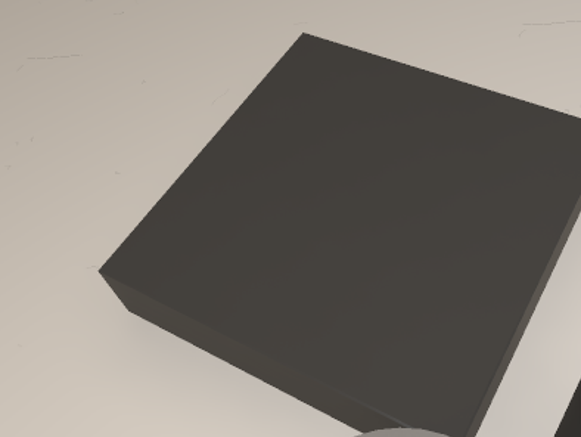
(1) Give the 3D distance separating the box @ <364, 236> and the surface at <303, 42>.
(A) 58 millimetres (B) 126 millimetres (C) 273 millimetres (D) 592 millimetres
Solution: (B) 126 millimetres
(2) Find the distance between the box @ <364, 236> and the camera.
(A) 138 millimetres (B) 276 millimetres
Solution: (B) 276 millimetres
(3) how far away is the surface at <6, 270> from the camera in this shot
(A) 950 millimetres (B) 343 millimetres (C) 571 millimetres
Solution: (B) 343 millimetres
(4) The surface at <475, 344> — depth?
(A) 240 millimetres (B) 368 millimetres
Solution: (A) 240 millimetres
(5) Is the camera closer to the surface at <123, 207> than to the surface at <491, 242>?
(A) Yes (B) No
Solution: (B) No
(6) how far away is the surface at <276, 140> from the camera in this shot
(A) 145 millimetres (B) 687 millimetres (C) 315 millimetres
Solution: (C) 315 millimetres
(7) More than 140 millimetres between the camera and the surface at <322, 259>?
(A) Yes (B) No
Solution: (A) Yes
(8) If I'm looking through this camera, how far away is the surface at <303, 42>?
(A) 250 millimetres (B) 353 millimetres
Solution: (B) 353 millimetres
